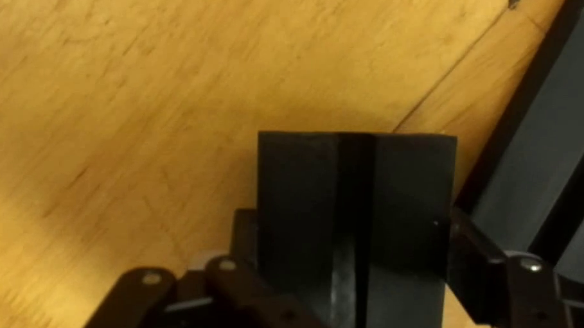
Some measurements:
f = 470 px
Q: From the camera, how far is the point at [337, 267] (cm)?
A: roughly 16.2cm
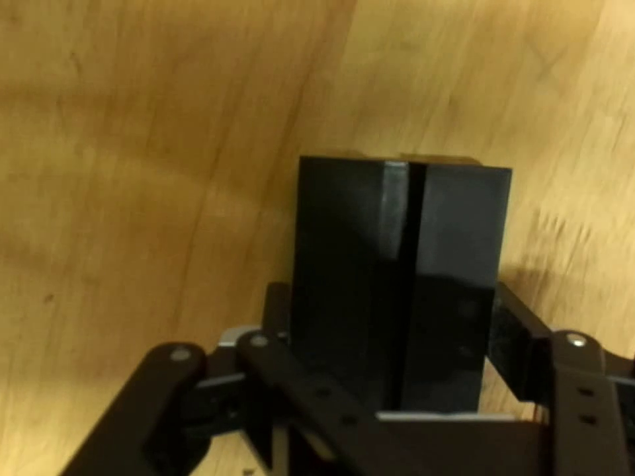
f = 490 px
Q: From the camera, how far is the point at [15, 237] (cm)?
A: roughly 15.9cm
